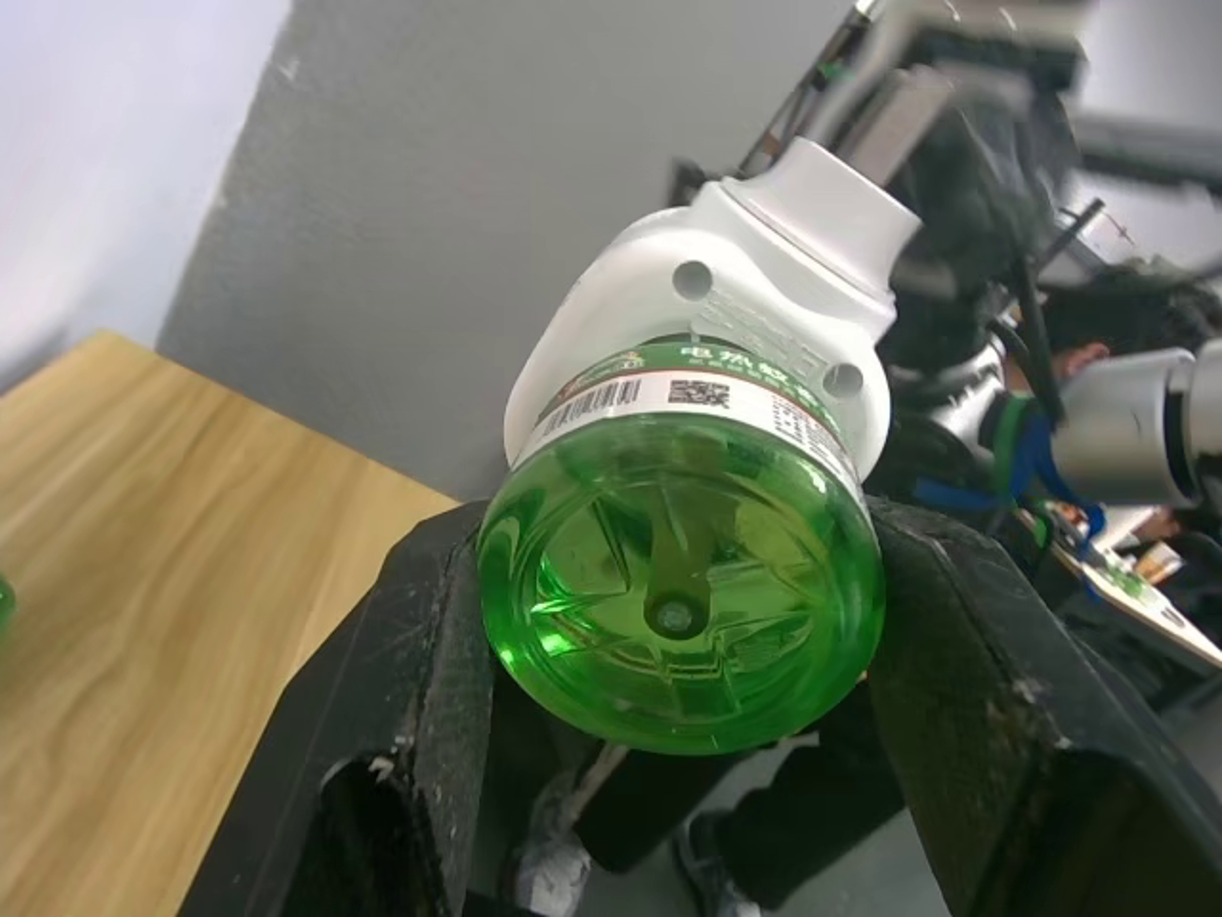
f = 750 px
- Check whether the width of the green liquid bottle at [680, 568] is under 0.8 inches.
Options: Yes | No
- No
